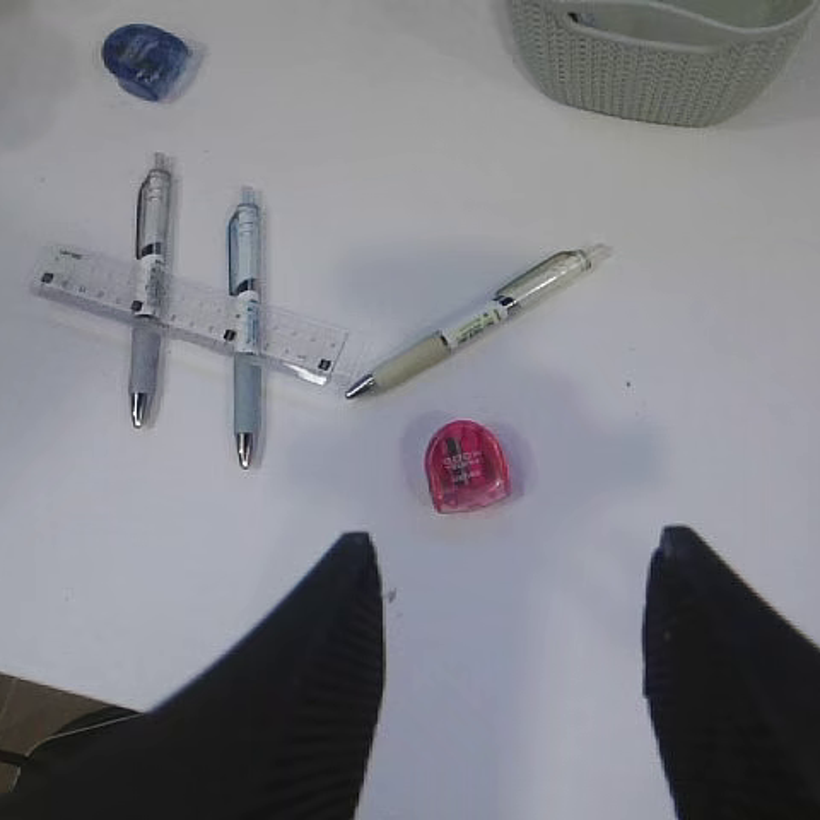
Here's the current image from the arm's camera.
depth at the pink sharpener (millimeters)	379
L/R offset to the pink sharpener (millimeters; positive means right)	-14
